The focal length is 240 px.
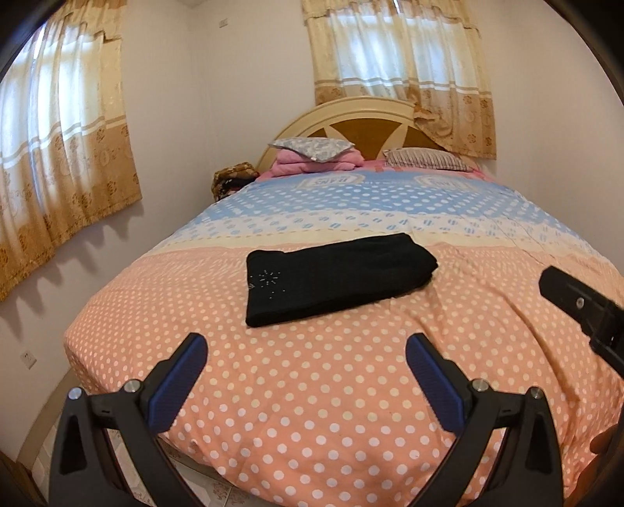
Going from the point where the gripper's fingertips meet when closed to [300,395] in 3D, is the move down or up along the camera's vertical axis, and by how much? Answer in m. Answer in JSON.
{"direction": "down", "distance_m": 0.099}

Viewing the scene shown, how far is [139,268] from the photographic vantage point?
1.796ft

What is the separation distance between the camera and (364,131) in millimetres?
1564

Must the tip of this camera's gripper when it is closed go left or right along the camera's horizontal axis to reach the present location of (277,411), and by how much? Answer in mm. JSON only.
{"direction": "left", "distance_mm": 27}

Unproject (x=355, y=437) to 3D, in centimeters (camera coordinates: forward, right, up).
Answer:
(17.7, 4.7, -15.7)

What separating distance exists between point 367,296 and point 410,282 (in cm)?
7.5

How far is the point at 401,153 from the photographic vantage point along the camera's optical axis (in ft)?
4.682

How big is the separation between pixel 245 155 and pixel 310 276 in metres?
1.842

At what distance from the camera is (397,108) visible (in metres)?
1.413

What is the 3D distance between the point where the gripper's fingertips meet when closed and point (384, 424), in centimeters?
14.8

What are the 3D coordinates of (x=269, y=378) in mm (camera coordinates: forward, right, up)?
(247, -40, -125)

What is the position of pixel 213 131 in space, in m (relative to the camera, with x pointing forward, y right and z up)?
(1.789, -0.812, 1.213)

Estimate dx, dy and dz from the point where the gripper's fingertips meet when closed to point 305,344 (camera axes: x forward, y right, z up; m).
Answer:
(0.155, 0.001, -0.060)

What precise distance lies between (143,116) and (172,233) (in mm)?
904

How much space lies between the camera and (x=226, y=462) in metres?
0.163

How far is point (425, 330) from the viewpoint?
27.1 centimetres

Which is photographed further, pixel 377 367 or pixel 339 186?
pixel 339 186

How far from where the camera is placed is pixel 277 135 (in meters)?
1.731

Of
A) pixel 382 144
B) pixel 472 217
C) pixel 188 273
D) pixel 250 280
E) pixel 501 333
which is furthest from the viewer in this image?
pixel 382 144

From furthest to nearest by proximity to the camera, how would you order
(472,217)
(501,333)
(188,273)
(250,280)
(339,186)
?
(339,186) > (472,217) > (188,273) > (250,280) > (501,333)

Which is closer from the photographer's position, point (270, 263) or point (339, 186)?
point (270, 263)

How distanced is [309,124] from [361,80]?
1.850ft

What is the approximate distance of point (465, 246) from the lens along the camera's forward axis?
1.441ft

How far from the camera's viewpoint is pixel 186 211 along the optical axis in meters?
1.677

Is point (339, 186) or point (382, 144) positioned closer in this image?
point (339, 186)

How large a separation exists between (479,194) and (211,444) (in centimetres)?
113.8

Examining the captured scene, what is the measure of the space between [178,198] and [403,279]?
174.2 cm
